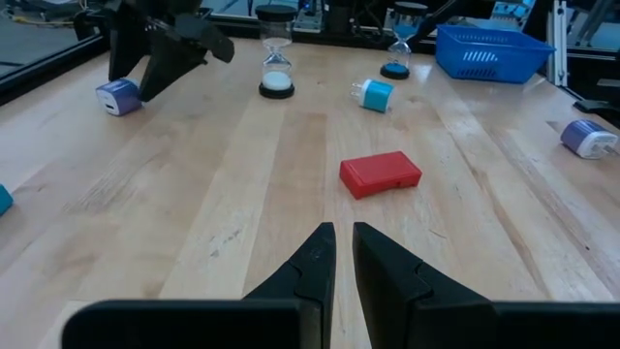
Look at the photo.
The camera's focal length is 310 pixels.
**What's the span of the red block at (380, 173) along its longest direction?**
2.6 inches

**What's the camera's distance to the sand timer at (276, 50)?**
14.8 inches

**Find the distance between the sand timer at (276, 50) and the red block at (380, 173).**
8.4 inches

